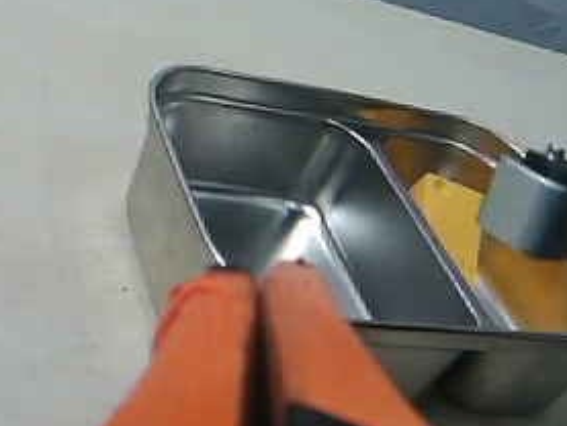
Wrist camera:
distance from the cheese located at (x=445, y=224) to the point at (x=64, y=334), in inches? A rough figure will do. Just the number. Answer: 8
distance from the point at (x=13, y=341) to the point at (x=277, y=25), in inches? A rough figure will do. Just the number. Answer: 15
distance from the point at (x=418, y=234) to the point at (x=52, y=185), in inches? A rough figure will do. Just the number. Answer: 7
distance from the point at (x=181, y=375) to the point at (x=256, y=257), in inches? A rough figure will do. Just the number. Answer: 15
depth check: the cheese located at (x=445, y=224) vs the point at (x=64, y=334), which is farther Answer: cheese located at (x=445, y=224)
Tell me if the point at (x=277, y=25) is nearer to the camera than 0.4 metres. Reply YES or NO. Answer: NO
